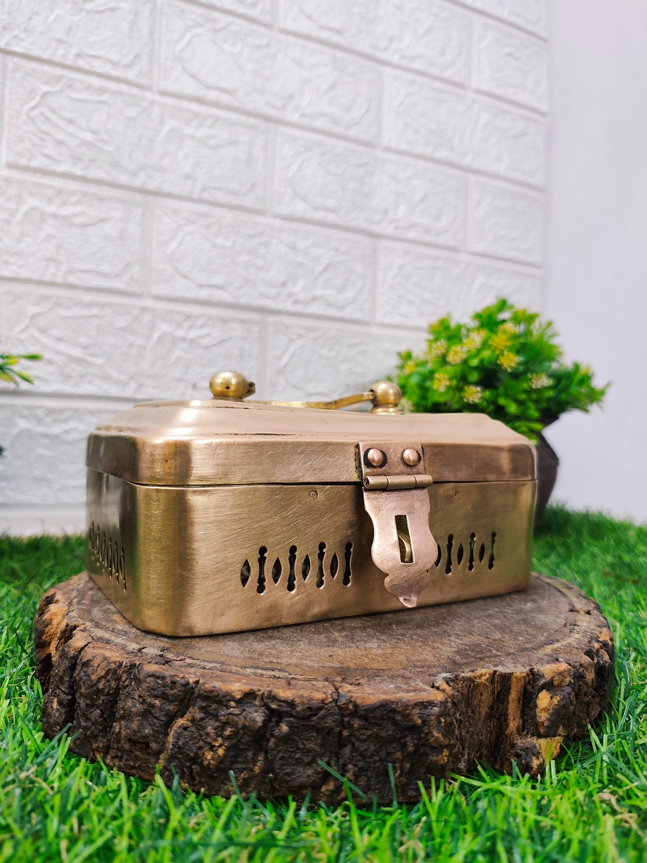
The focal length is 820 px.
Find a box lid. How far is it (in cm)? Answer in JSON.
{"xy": [297, 442], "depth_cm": 35.4}
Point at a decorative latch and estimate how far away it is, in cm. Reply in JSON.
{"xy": [399, 515], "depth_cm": 37.0}
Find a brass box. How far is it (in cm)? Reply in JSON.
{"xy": [303, 513], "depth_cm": 35.5}
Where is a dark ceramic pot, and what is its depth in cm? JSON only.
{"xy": [544, 474], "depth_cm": 66.5}
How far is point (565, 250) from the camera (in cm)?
89.1
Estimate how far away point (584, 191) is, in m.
0.89
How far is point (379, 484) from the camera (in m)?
0.36
